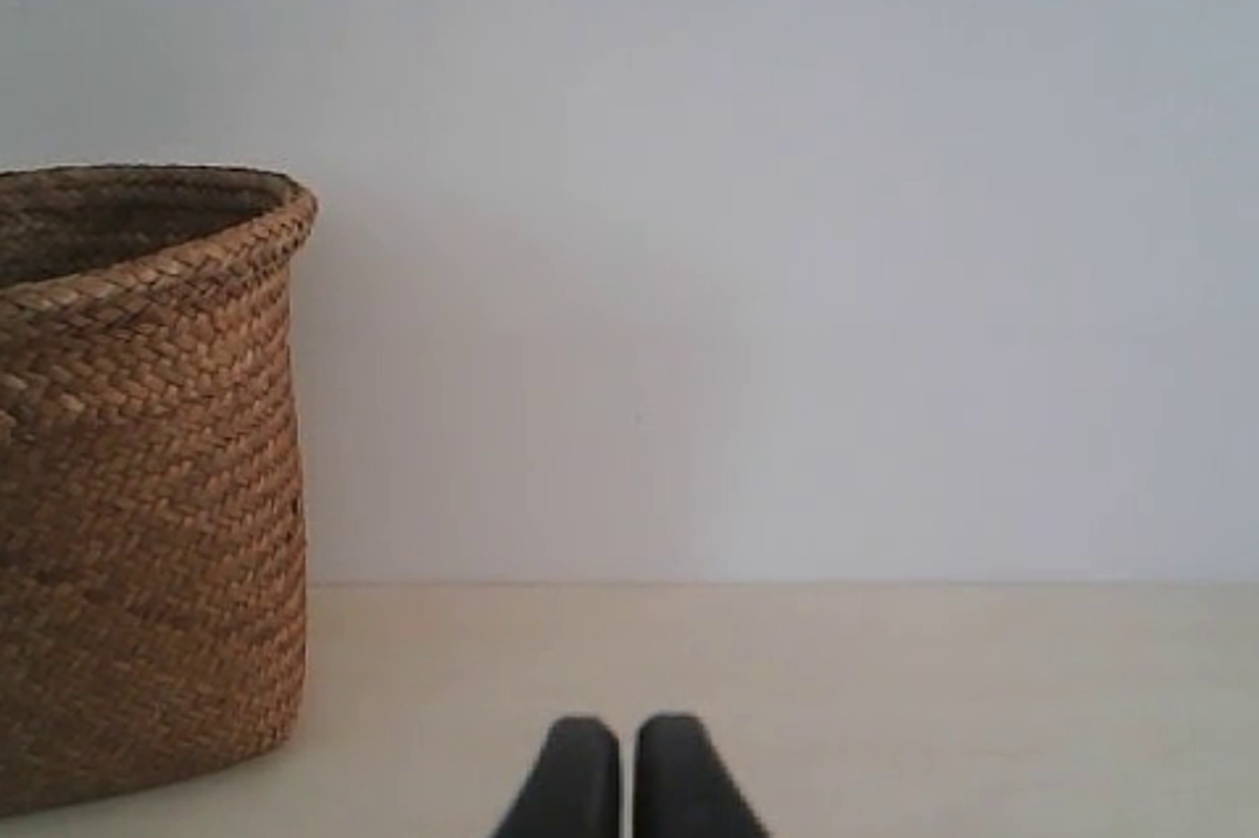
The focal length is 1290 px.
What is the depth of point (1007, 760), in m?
0.59
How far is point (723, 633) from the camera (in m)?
0.70
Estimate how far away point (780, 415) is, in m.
0.69
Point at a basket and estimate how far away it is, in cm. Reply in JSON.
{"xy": [53, 473], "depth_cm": 47.6}
